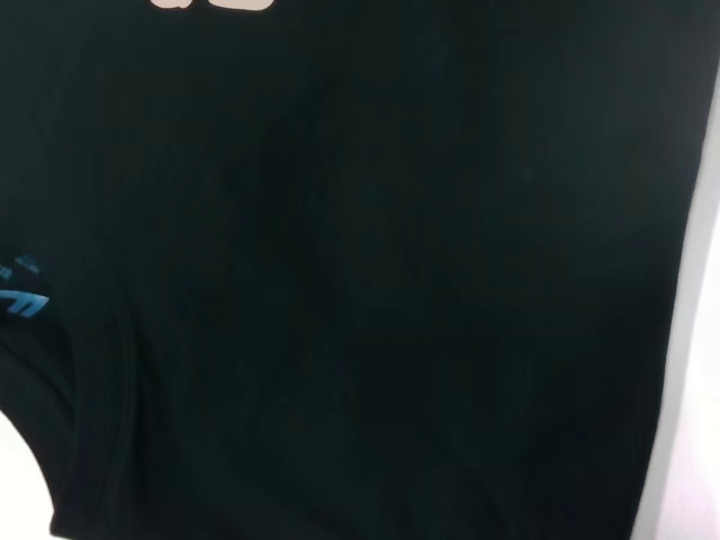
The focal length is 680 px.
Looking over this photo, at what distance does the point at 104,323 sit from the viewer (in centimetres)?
27.5

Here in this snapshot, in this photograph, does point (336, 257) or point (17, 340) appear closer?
point (336, 257)

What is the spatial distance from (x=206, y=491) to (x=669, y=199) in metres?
0.184

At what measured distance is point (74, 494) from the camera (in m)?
0.264

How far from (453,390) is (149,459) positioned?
120mm

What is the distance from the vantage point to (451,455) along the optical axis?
21.8cm

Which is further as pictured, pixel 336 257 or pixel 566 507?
pixel 336 257

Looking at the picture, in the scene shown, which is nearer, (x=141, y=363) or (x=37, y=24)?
(x=141, y=363)

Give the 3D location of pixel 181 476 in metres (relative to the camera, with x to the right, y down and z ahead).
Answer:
(-0.068, 0.075, 0.252)

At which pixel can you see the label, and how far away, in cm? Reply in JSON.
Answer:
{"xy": [24, 295], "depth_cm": 29.3}

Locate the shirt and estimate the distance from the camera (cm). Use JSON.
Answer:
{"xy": [360, 281], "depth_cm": 23.8}

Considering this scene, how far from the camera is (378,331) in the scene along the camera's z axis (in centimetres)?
23.3

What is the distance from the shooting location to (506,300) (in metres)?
0.218

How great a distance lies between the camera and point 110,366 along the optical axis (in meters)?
0.269

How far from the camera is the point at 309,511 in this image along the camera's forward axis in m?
0.232

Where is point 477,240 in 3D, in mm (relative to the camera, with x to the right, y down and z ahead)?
(36, -10, 224)

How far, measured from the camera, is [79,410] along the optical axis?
10.62 inches

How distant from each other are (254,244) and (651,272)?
13.8 centimetres

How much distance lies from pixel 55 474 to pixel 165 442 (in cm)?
5.3
